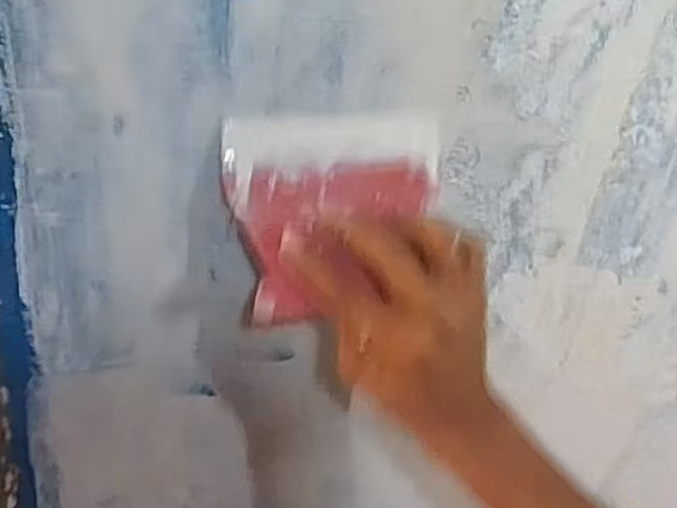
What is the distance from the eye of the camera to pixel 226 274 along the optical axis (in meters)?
0.437

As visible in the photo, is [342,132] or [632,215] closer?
[342,132]

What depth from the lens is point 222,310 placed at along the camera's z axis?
0.447 meters

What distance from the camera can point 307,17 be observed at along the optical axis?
382mm

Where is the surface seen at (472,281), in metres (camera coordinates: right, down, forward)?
(0.072, 0.015, 0.392)

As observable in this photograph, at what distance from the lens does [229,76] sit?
385mm

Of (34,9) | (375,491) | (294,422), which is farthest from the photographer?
(375,491)

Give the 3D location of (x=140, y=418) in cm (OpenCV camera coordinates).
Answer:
(-12.7, 10.5, 46.9)

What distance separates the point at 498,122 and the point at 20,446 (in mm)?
355

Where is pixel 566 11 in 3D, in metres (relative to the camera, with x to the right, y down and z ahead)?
(0.132, -0.141, 0.419)

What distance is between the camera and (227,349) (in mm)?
461

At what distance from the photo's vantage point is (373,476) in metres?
0.549

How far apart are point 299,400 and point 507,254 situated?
172 mm

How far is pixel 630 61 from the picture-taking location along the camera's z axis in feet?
1.461

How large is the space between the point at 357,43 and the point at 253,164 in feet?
0.282

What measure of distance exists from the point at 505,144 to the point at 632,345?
223mm

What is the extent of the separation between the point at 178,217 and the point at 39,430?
0.164m

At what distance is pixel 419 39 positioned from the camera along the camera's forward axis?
0.401 meters

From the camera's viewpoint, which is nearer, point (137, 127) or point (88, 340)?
point (137, 127)

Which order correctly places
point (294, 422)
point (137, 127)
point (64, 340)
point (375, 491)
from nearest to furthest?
point (137, 127)
point (64, 340)
point (294, 422)
point (375, 491)

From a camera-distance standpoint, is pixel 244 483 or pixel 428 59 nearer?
pixel 428 59

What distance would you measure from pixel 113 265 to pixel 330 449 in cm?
21.0

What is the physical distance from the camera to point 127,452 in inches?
18.78
